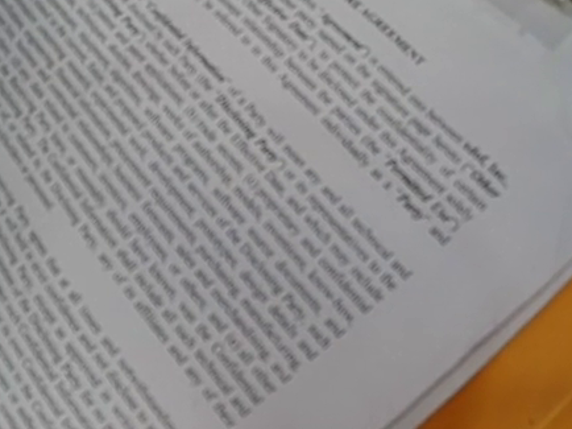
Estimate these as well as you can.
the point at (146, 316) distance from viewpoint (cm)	17.0
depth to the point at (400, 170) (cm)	17.2
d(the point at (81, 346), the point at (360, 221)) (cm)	8.0
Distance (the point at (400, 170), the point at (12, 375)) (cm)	11.7
